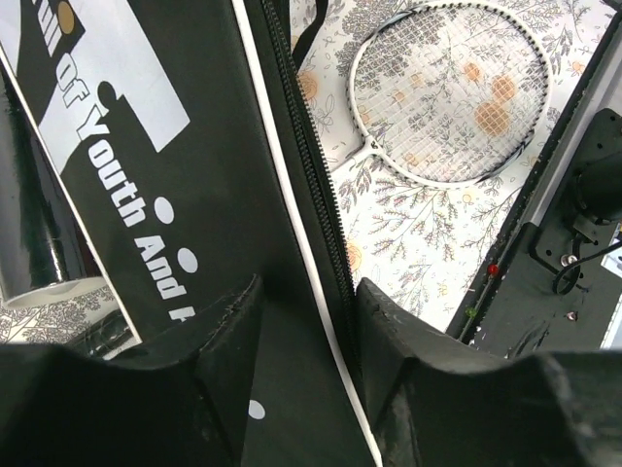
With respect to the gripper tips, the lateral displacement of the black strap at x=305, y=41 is 0.7 centimeters left.
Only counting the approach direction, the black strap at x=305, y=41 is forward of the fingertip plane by 31.3 centimeters.
